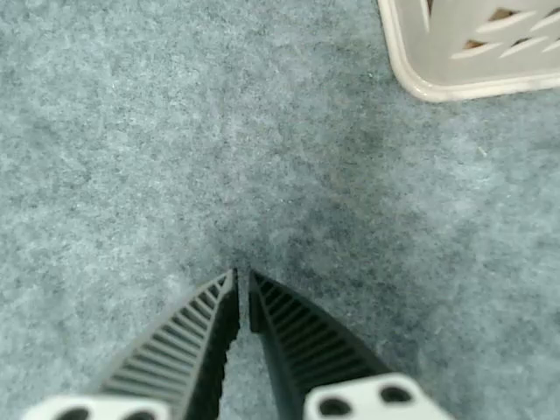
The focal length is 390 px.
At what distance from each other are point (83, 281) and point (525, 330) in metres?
0.156

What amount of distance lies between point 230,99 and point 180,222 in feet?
0.168

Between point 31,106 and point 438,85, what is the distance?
0.516 feet

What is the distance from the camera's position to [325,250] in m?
0.142

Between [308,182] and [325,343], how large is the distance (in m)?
0.068

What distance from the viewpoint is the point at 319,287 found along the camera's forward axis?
14.0 centimetres

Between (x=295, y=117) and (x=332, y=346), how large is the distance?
0.293 ft

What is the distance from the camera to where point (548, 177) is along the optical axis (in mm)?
142

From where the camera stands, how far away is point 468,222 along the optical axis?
0.463 feet

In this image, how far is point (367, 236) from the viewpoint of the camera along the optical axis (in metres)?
0.142

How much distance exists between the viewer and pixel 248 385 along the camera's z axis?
137mm

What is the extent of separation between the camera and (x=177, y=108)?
0.502 ft

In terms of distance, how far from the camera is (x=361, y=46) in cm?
15.3

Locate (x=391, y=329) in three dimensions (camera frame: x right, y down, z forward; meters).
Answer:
(0.039, 0.040, 0.137)

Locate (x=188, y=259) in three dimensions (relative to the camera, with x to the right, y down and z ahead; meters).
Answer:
(-0.033, 0.017, 0.144)

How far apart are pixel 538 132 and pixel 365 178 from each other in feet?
0.214

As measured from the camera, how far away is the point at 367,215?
143mm

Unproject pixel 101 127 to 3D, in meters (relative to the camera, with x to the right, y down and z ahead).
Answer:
(-0.068, -0.033, 0.153)
